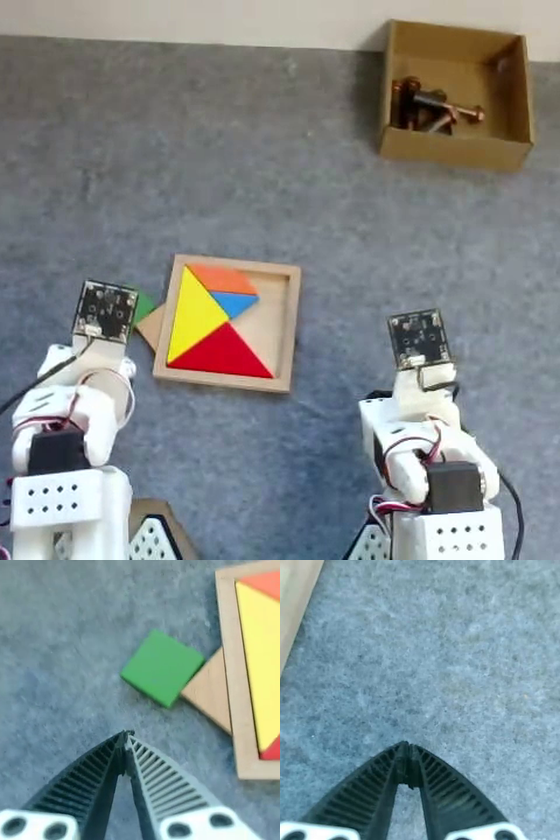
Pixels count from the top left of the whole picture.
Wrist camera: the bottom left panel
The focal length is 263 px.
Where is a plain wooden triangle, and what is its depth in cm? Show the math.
Pixel: (211, 692)
Endpoints: (181, 695), (227, 690)
Span in pixels = √((227 − 181)² + (695 − 690)²) = 46 px
Physical span ≈ 2.4 cm
Distance from the camera = focal length × physical span / span in pixels = 263 × 2.4 / 46 = 13.7 cm
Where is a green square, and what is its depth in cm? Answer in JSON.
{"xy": [161, 666], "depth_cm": 15.2}
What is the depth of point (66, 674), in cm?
18.1
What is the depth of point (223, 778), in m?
0.139
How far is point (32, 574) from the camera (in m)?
0.215
